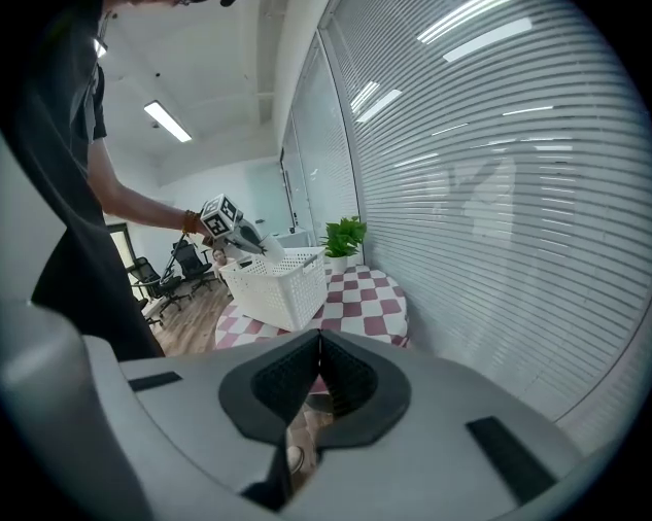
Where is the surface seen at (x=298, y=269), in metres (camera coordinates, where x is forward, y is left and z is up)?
(0.428, 0.077, -0.024)

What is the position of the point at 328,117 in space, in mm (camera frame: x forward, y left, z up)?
(797, -14, 925)

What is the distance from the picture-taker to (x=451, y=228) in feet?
1.278

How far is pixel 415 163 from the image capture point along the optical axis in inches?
17.12

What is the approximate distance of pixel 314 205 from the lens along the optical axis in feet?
5.088

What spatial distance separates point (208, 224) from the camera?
0.326 m

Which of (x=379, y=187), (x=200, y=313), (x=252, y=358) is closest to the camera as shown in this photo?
(x=252, y=358)

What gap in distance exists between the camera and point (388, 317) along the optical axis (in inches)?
18.15

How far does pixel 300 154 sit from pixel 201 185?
238.9 cm

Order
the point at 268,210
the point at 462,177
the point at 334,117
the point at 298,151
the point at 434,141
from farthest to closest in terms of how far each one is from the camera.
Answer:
the point at 268,210, the point at 298,151, the point at 334,117, the point at 434,141, the point at 462,177

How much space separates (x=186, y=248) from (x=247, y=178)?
1.766 m

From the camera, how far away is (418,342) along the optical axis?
0.619 meters

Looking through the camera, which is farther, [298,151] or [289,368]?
[298,151]

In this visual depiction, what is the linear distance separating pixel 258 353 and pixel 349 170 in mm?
914

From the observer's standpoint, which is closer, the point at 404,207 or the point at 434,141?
the point at 434,141

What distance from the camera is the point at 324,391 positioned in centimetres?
30.6

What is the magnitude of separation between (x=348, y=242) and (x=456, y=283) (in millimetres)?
474

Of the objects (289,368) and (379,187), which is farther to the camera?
(379,187)

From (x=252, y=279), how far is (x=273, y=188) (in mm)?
3019

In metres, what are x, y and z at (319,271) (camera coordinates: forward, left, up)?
(0.541, 0.022, -0.038)

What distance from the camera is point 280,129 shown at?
192.5 centimetres

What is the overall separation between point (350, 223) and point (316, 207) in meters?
0.884

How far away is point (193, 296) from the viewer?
237.9cm
